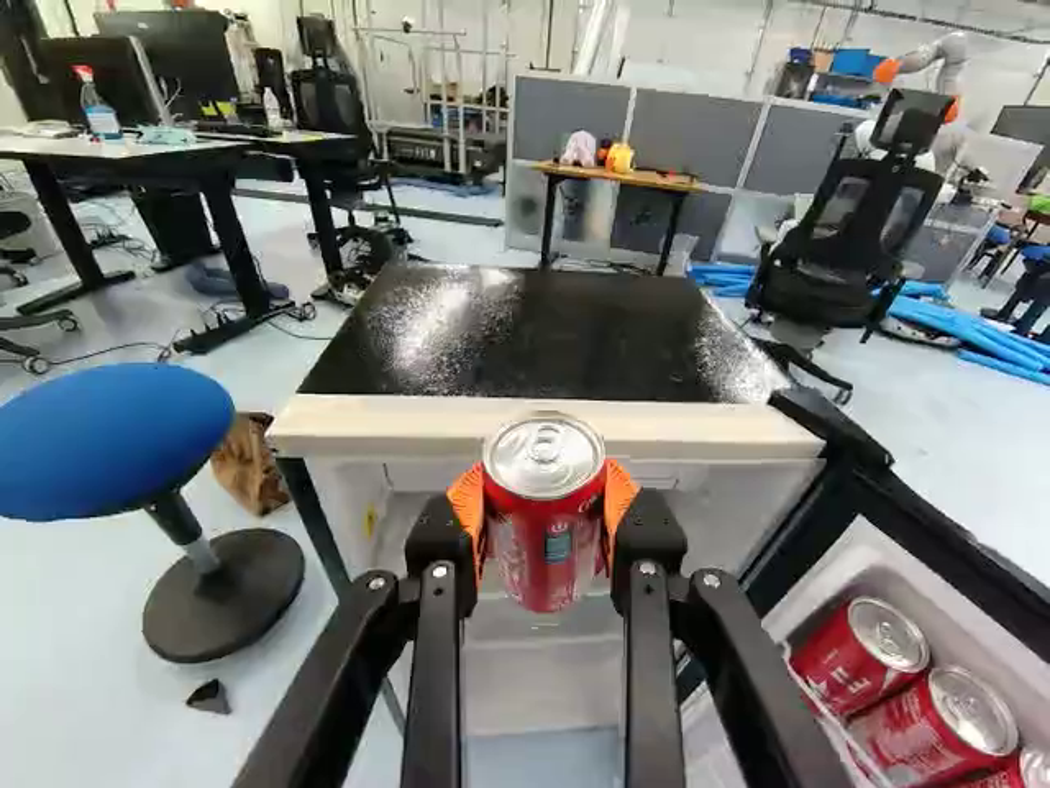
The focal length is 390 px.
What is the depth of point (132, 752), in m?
0.67
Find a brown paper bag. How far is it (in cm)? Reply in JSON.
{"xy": [241, 460], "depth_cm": 108.4}
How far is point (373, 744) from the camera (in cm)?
73.1
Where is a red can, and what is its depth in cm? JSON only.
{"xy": [865, 652], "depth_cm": 27.6}
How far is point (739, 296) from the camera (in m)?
2.85
